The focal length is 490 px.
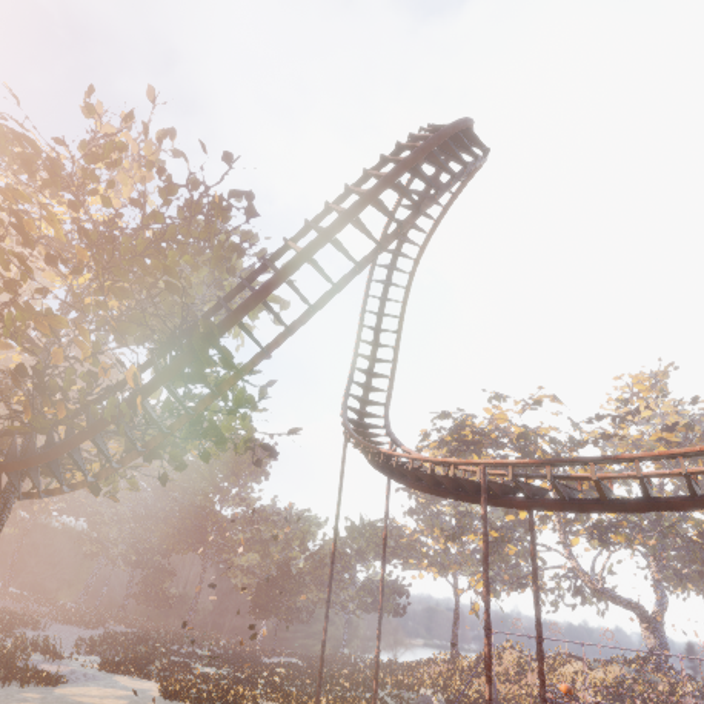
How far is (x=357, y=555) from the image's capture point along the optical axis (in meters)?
71.0

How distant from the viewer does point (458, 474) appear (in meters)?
73.7

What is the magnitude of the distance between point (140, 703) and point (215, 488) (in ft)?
158

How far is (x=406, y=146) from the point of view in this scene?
15.9 m

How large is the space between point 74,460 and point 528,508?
1280 cm

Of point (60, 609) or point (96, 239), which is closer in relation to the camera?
point (96, 239)

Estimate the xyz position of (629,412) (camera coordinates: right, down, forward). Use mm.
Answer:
(34538, 7616, 63606)

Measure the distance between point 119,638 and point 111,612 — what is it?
3358 centimetres

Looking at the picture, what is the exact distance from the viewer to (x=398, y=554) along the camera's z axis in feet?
225

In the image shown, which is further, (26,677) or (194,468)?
(194,468)

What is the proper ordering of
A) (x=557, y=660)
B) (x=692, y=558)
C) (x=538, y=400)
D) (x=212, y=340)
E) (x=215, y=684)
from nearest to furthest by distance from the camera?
1. (x=212, y=340)
2. (x=215, y=684)
3. (x=538, y=400)
4. (x=557, y=660)
5. (x=692, y=558)

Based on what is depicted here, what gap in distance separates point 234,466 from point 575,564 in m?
42.9

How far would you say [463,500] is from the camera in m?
14.9

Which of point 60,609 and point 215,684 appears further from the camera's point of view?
point 60,609

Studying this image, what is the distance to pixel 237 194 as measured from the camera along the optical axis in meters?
17.4

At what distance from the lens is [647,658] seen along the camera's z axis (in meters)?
46.3

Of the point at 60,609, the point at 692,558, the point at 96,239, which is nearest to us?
the point at 96,239

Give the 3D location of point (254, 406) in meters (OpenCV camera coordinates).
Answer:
(-3.22, 1.77, 15.79)

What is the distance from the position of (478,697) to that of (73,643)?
36.9 m

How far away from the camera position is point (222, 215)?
18085 millimetres

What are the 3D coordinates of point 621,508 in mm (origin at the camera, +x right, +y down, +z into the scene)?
(6324, 3685, 11927)

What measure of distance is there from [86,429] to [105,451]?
2.81ft

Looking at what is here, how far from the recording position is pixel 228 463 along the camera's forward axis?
2671 inches
